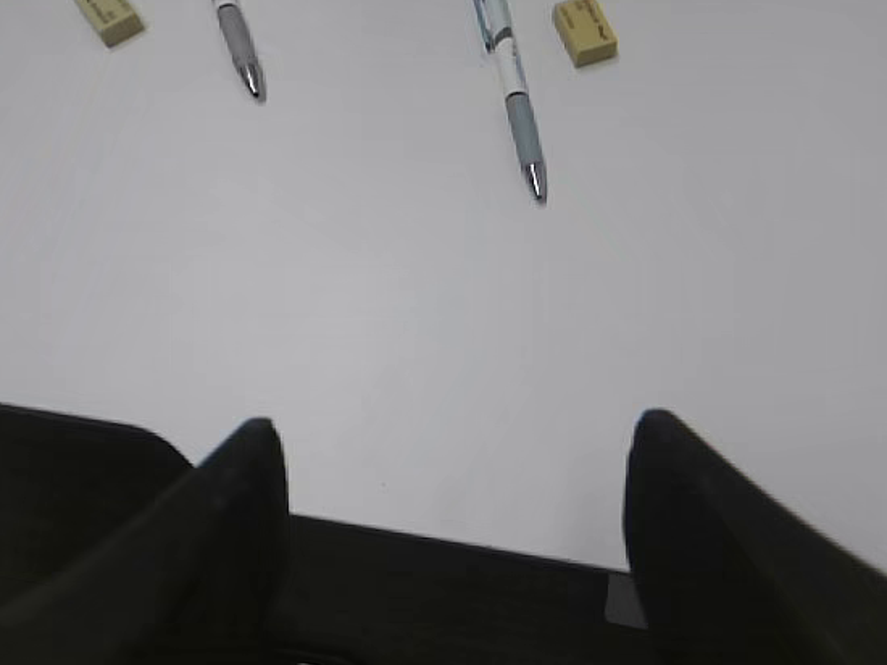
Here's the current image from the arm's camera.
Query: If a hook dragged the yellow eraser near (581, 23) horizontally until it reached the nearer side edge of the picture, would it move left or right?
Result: Right.
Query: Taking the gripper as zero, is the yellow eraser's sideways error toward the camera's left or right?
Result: Right.
